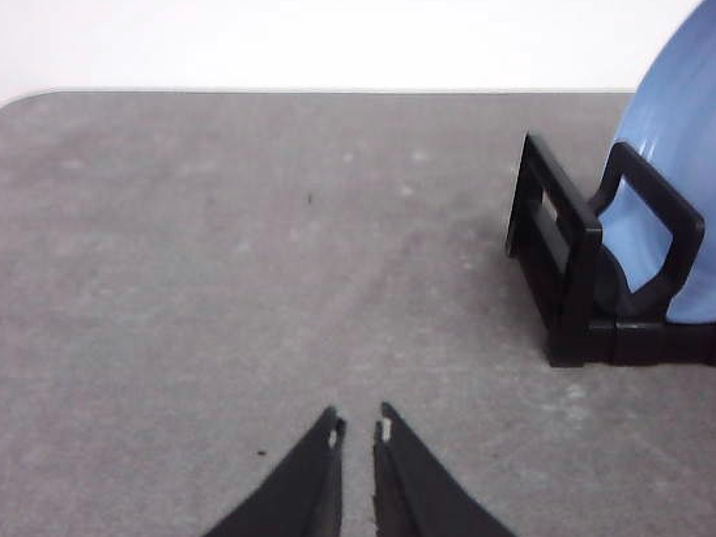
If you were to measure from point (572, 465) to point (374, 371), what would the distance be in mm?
102

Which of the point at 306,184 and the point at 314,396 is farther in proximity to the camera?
the point at 306,184

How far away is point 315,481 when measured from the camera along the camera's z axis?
0.092 m

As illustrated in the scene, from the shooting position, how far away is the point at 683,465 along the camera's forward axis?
253 mm

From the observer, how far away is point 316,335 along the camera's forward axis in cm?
32.8

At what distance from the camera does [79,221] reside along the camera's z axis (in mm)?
441

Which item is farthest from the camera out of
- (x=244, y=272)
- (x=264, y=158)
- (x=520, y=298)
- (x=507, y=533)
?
(x=264, y=158)

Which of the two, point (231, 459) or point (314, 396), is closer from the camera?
point (231, 459)

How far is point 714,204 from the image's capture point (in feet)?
1.071

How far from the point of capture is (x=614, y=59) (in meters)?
0.696

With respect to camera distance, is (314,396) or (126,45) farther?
(126,45)

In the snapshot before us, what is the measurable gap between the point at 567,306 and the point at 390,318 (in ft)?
0.323

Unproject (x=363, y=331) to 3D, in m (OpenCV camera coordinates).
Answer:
(0.003, 0.035, 0.330)

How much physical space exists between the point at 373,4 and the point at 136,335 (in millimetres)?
491

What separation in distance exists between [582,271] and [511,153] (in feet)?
0.981

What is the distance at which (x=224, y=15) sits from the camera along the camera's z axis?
2.206 feet

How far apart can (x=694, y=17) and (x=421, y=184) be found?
218 mm

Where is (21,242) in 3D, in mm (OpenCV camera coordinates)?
(-233, -18, 414)

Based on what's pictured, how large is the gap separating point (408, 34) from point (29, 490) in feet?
1.962

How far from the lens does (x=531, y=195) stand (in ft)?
1.220

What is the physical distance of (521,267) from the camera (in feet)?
1.262

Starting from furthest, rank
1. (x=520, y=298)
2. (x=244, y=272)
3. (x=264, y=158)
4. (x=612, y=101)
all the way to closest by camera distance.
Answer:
1. (x=612, y=101)
2. (x=264, y=158)
3. (x=244, y=272)
4. (x=520, y=298)

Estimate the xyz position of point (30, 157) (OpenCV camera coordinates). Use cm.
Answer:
(-29.8, -10.1, 54.6)
